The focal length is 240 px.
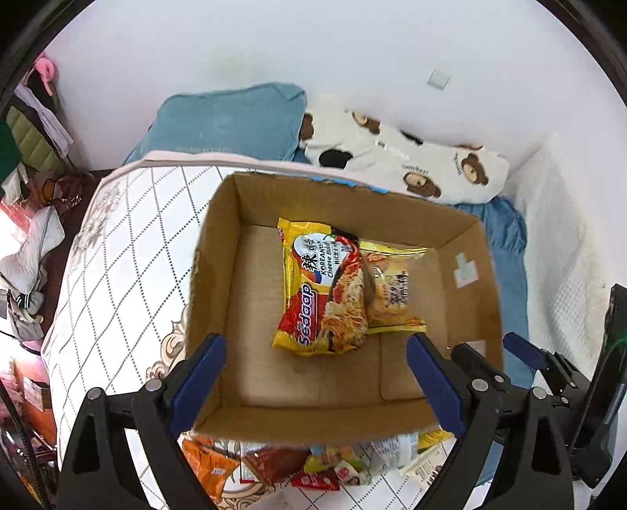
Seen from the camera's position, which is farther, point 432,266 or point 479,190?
point 479,190

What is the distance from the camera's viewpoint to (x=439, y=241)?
14.41 inches

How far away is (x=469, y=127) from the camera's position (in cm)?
86.5

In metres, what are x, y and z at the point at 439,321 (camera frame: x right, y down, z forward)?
(0.197, 0.087, 0.334)

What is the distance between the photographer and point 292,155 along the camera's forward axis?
3.013 feet

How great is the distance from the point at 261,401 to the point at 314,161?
0.875 metres

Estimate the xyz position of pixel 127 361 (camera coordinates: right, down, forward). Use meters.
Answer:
(-0.291, 0.150, 0.270)

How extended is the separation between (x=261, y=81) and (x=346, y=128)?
458 mm

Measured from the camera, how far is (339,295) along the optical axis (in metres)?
0.304

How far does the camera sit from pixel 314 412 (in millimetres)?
267

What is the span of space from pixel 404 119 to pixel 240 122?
2.481 ft

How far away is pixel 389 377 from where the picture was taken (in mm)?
308

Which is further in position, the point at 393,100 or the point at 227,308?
the point at 393,100

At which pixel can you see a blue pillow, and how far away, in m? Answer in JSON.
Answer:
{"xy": [235, 122], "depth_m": 0.866}

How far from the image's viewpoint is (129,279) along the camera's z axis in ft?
1.013

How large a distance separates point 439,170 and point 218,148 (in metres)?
0.949

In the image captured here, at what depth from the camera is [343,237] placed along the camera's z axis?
0.346 metres

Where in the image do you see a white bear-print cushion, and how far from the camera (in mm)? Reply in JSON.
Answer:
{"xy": [412, 161], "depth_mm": 926}

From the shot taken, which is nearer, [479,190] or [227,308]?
[227,308]

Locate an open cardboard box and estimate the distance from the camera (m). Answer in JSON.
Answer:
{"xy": [220, 283], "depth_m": 0.284}

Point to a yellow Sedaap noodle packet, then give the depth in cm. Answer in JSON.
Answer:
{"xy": [321, 290], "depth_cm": 30.4}

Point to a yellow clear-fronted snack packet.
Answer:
(396, 290)
